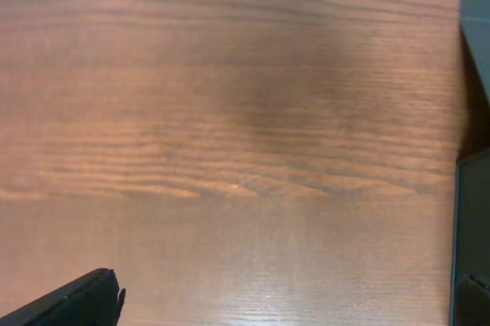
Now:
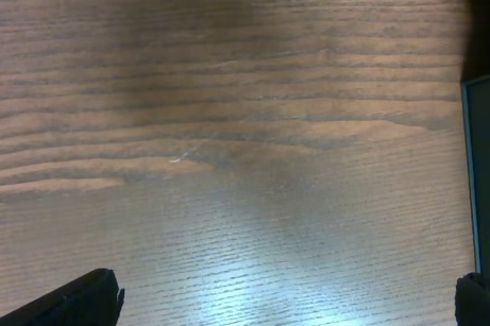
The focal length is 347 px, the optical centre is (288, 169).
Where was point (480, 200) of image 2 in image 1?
[456, 253]
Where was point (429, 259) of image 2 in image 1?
[411, 294]
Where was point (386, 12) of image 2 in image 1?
[392, 108]
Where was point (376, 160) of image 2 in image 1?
[374, 209]
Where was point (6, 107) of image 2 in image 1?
[145, 140]
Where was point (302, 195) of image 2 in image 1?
[315, 225]
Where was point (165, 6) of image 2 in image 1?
[247, 92]
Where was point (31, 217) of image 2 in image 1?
[140, 207]
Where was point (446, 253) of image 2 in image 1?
[426, 292]
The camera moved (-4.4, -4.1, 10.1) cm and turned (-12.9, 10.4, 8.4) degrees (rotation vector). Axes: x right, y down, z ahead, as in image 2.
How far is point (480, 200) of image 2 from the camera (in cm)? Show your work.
In image 1: (456, 253)
Lens distortion: small
Corrected for the turn = (456, 253) rotated by (12.9, -10.4, -8.4) degrees = (385, 152)
Parallax in x = 385 − 480 = -95 px
Pixels from centre = 385 − 288 = 97 px
Depth = (focal length × move right − pixels from centre × move ahead) ÷ parallax = (347 × (-4.4) − 97 × 10.1) ÷ (-95) = (-1526.8 − 979.7) ÷ (-95) = -2506.5 ÷ (-95) = 26.4 cm
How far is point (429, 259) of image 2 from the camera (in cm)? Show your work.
In image 1: (411, 294)
Lens distortion: small
Corrected for the turn = (411, 294) rotated by (12.9, -10.4, -8.4) degrees = (349, 195)
Parallax in x = 349 − 429 = -80 px
Pixels from centre = 349 − 288 = 61 px
Depth = (focal length × move right − pixels from centre × move ahead) ÷ parallax = (347 × (-4.4) − 61 × 10.1) ÷ (-80) = (-1526.8 − 616.1) ÷ (-80) = -2142.9 ÷ (-80) = 26.8 cm
